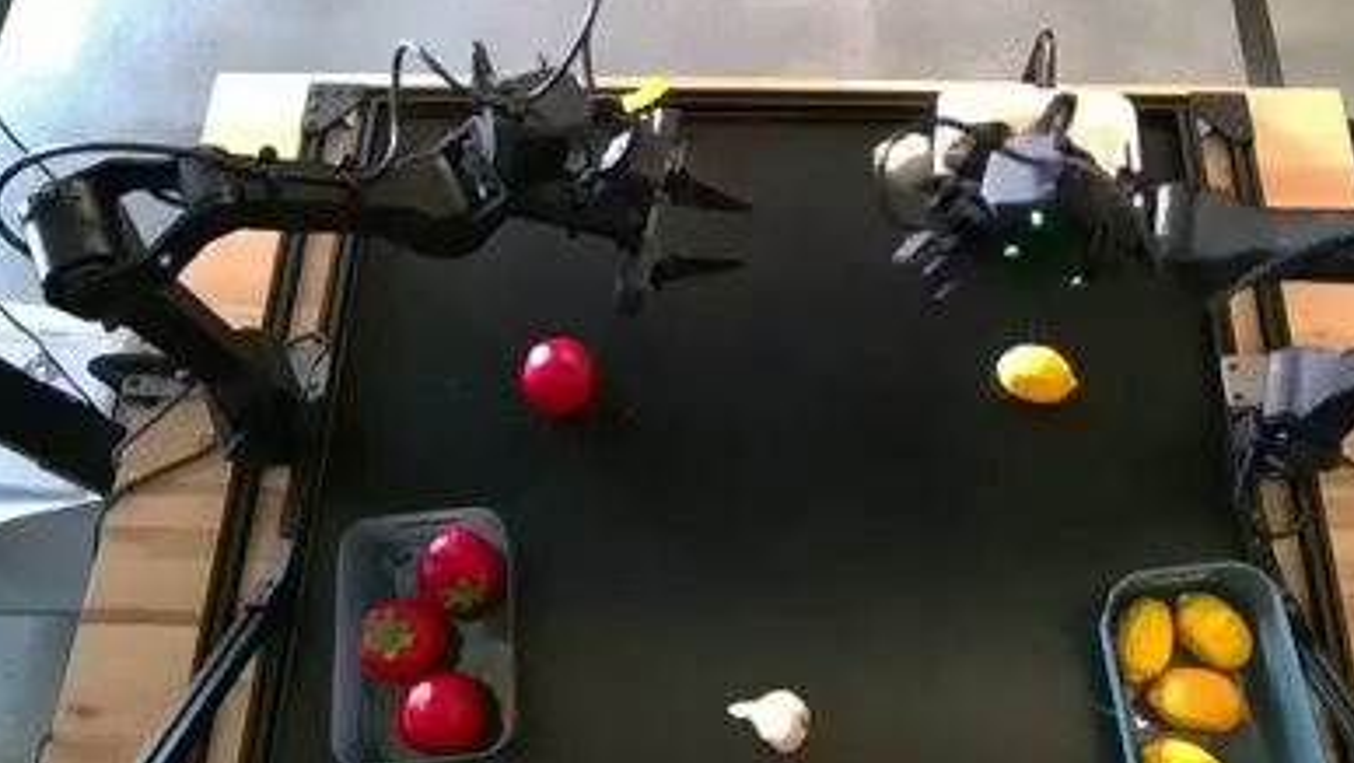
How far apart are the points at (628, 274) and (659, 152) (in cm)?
9.7
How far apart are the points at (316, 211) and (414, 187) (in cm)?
8.3
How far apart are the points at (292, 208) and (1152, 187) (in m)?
0.595
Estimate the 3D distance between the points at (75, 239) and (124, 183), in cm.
6.5
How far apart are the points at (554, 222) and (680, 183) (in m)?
0.111
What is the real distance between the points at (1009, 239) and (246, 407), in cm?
62.3
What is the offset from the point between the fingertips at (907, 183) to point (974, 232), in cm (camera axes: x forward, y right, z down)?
-8.3, 4.1, 4.5
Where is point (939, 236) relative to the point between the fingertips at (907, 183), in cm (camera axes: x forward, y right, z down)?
-10.2, 1.0, 4.9
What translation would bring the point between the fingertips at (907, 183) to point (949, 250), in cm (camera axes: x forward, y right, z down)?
-9.7, 1.9, 5.9
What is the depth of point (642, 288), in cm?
85.3
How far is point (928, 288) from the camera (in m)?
0.859
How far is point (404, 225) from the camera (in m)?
0.826
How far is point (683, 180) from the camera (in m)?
0.928
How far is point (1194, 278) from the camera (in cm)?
75.7
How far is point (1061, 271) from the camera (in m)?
0.818
